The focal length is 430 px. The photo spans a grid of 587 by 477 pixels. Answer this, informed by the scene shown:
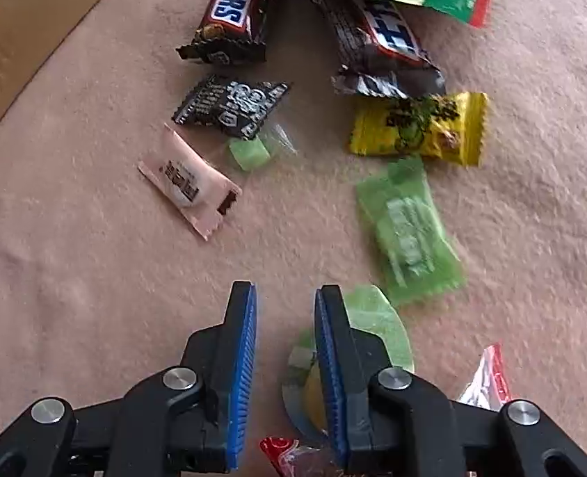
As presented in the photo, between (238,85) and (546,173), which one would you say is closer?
(546,173)

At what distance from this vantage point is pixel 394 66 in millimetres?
138

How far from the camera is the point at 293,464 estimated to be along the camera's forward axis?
0.115 metres

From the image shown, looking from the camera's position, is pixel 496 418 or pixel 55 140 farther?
pixel 55 140

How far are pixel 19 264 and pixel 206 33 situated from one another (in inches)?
5.14

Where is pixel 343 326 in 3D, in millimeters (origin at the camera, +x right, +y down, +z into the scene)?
(12, 21, 100)

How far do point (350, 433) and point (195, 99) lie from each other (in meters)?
0.146

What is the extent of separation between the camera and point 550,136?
0.450 feet

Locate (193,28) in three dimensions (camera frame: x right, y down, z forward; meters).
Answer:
(-0.047, -0.099, 0.182)

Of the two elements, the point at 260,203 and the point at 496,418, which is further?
the point at 260,203

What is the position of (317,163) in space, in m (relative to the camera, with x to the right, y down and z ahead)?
(0.009, -0.027, 0.154)

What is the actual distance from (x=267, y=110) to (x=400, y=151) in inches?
1.95

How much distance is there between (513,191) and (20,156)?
0.222 m

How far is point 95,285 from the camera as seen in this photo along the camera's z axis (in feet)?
0.507

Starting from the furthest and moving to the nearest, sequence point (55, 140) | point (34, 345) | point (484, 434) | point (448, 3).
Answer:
point (55, 140) > point (34, 345) > point (448, 3) > point (484, 434)

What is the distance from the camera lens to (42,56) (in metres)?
0.194

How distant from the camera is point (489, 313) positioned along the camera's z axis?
12.8 cm

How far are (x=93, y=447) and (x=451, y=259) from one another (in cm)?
11.3

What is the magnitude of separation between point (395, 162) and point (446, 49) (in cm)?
5.6

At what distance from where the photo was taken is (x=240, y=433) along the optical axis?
76 mm

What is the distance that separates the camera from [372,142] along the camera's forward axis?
0.149 m

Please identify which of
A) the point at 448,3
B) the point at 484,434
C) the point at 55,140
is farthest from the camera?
the point at 55,140

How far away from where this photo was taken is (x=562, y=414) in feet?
0.370
